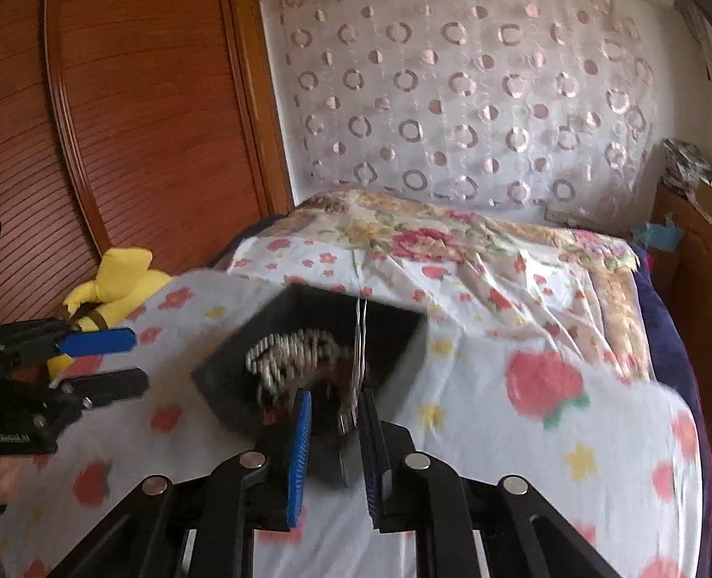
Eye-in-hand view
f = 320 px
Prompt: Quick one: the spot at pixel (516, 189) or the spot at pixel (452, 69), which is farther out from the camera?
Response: spot at pixel (516, 189)

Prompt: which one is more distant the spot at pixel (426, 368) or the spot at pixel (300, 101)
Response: spot at pixel (300, 101)

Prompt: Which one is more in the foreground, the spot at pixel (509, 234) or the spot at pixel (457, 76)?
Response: spot at pixel (509, 234)

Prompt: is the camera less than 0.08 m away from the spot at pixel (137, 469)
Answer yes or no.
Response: No

